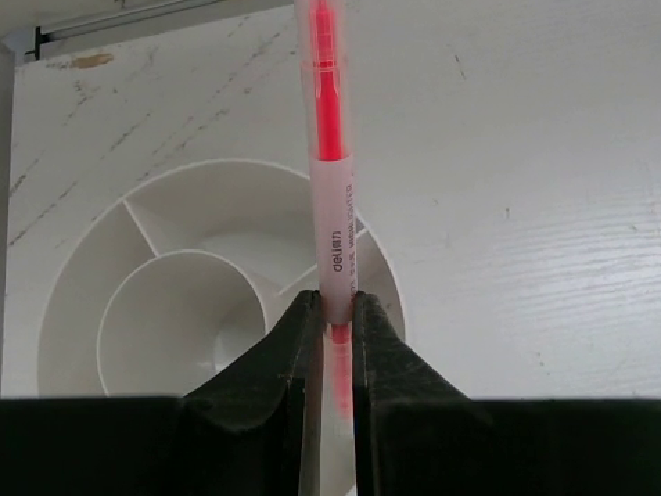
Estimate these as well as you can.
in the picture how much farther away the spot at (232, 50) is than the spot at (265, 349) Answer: about 24.7 cm
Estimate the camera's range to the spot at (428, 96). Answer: about 31.2 cm
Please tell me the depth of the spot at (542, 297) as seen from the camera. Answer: about 27.3 cm
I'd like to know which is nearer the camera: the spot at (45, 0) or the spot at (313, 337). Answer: the spot at (313, 337)
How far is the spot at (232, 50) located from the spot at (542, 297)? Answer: about 24.1 cm
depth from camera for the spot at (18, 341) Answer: about 33.3 cm
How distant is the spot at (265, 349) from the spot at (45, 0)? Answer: about 38.4 cm
